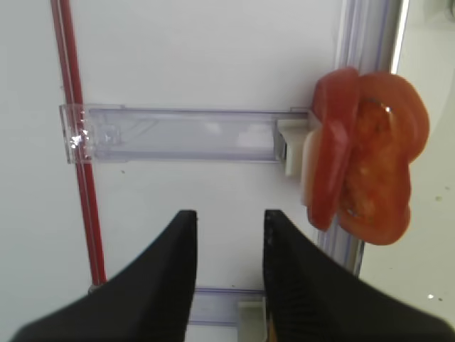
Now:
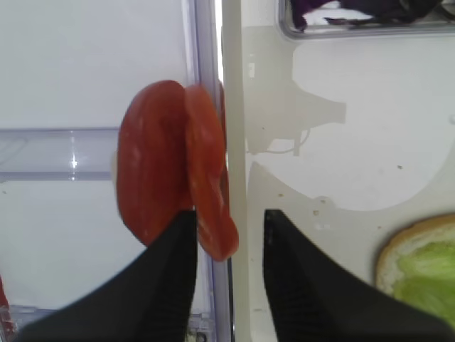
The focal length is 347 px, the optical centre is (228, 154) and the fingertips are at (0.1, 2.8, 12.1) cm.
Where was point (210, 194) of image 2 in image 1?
[401, 178]
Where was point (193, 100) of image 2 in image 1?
[398, 87]
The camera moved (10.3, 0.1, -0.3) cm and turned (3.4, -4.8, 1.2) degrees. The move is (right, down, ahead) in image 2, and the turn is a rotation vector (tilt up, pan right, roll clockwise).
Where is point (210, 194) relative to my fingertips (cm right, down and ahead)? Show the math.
Match in image 1: (401, 178)
Lens distortion: small
With the camera's turn undone = (401, 178) rotated by (-3.4, 4.8, -1.2) degrees = (441, 196)
Parallax in x = 441 - 210 = 231 px
Pixels from centre = 441 - 228 = 213 px
Depth = (focal length * move right - pixels from centre * move ahead) / parallax = (347 * 10.3 - 213 * (-0.3)) / 231 = (3574.1 - (-63.9)) / 231 = 3638 / 231 = 15.7 cm
Right of the camera = (x - centre x) * depth / focal length = (210 - 228) * 15.7 / 347 = -0.8 cm
Down from the camera = (y - centre y) * depth / focal length = (194 - 154) * 15.7 / 347 = 1.8 cm
From the fingertips = (right, down, depth) - fingertips = (-0.8, 1.8, 15.7) - (0.1, 2.8, 12.1) = (-0.9, -1.0, 3.6) cm
Between the fingers? no
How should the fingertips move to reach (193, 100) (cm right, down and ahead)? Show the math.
Match in image 1: (398, 87)
Lens distortion: small
With the camera's turn undone = (398, 87) rotated by (-3.4, 4.8, -1.2) degrees = (432, 102)
Parallax in x = 432 - 193 = 239 px
Pixels from centre = 432 - 228 = 204 px
Depth = (focal length * move right - pixels from centre * move ahead) / parallax = (347 * 10.3 - 204 * (-0.3)) / 239 = (3574.1 - (-61.2)) / 239 = 3635.3 / 239 = 15.2 cm
Right of the camera = (x - centre x) * depth / focal length = (193 - 228) * 15.2 / 347 = -1.5 cm
Down from the camera = (y - centre y) * depth / focal length = (100 - 154) * 15.2 / 347 = -2.4 cm
From the fingertips = (right, down, depth) - fingertips = (-1.5, -2.4, 15.2) - (0.1, 2.8, 12.1) = (-1.6, -5.2, 3.1) cm
Between the fingers? no
